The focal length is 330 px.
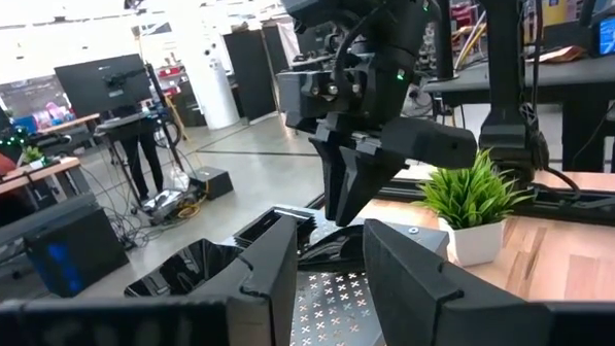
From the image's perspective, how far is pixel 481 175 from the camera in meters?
0.43

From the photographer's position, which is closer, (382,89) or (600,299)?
(382,89)

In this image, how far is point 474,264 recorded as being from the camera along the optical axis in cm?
47.0

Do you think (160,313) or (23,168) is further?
(23,168)

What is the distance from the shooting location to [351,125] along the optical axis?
27.8cm

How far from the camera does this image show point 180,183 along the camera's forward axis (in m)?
3.42

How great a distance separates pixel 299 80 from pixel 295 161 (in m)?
3.50

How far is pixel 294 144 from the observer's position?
426.1cm

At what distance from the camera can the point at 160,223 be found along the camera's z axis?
3059 mm

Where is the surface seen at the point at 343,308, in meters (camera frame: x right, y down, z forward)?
(0.027, 0.101, 0.249)

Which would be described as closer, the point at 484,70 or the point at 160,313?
the point at 160,313

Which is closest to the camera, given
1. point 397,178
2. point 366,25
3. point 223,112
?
point 366,25

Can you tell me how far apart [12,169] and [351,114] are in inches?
122.05

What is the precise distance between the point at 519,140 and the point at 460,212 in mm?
165

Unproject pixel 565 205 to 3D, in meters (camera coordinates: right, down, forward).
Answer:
(0.397, 0.050, 0.515)

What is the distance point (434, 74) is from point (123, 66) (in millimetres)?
2784

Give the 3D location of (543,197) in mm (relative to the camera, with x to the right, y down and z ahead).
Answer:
(392, 40, 555)

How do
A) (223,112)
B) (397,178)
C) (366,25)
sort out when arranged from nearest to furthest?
(366,25) < (397,178) < (223,112)

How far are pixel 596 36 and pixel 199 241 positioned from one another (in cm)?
99.9

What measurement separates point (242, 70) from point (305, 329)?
206.78 inches

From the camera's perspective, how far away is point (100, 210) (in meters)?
2.39

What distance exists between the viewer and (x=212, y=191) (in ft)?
10.82

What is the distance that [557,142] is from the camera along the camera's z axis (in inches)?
31.59
